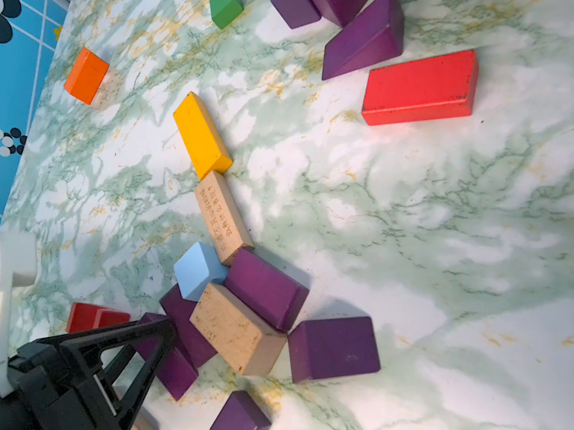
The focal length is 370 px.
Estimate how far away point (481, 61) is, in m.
0.21
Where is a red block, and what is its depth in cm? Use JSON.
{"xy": [418, 90], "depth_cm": 20.9}
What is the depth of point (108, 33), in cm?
50.9
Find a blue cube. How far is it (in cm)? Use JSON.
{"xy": [200, 270], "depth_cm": 25.7}
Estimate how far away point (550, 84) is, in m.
0.18
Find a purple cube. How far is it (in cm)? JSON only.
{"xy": [240, 427], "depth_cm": 22.6}
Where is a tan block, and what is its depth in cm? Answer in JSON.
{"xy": [243, 338], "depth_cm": 22.3}
